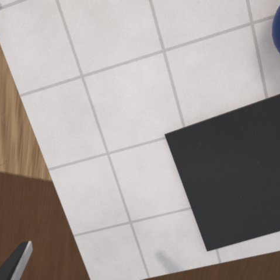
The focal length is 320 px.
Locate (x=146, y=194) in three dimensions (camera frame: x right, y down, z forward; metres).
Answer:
(0.004, 0.034, 0.202)

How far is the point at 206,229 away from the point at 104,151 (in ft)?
0.265

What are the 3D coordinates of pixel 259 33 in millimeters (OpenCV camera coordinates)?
(64, -57, 175)

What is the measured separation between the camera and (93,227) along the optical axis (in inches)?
8.23

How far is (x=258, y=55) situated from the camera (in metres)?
0.178

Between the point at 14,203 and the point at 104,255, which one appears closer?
the point at 104,255

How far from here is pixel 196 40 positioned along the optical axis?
6.95 inches

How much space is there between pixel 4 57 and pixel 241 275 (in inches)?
52.52

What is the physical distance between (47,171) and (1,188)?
1.140m

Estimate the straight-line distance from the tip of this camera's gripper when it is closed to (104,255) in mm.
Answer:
101

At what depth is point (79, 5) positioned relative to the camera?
0.570 ft

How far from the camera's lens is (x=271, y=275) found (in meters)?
1.281

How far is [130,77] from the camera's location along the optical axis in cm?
18.3

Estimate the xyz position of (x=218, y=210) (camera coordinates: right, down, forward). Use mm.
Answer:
(49, 44, 200)

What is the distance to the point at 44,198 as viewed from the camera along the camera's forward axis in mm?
1228

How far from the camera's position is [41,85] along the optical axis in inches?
7.31

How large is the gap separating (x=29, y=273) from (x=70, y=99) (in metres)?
1.343

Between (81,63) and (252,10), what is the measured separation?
0.315ft

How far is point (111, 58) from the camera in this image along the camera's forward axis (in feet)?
0.592

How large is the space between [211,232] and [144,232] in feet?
0.139

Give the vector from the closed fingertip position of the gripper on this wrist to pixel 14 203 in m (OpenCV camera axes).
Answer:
(-0.500, 0.207, 1.112)

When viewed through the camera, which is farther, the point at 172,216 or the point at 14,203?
the point at 14,203
